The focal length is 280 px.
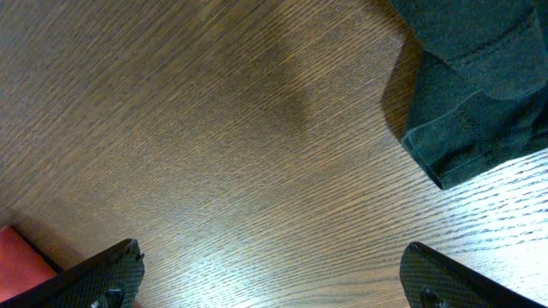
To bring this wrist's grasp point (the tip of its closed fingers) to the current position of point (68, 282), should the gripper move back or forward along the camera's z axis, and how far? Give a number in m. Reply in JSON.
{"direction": "back", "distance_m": 0.032}

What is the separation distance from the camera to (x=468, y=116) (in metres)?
0.12

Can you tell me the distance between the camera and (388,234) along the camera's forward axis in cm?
15.8

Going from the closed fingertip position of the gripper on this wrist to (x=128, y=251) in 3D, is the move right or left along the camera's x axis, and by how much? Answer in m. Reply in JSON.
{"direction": "left", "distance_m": 0.044}

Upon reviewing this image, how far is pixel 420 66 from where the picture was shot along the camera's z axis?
115 mm

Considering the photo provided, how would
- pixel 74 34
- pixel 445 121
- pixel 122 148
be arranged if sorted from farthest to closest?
pixel 122 148
pixel 74 34
pixel 445 121

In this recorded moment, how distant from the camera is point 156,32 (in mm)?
138

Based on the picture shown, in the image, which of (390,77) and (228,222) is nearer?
(390,77)

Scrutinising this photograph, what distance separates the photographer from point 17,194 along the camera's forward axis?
20.8 centimetres

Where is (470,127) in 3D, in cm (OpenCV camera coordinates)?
(8.9, -1.1, 12.4)

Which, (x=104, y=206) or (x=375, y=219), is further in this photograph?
(x=104, y=206)

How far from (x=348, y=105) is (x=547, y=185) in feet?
0.33

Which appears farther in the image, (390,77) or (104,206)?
(104,206)

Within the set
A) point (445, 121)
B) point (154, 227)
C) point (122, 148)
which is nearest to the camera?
point (445, 121)

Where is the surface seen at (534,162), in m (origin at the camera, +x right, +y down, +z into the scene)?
(0.122, 0.005, 0.128)

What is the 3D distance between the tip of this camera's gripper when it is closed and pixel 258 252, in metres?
0.09

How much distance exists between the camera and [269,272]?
187 mm

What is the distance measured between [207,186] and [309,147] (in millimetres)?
68

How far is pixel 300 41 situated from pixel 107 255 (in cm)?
11.1

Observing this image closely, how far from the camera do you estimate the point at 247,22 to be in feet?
0.42

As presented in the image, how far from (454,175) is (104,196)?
0.692 feet

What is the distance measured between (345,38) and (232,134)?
0.07 metres

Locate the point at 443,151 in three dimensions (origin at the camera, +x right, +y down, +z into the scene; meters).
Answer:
(0.081, -0.001, 0.130)

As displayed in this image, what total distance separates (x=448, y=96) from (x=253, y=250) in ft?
0.46

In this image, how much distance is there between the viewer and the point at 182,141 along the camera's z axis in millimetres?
160

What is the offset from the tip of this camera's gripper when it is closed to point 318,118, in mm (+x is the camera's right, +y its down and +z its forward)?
(24, -52, 45)

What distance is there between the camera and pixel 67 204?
0.20 m
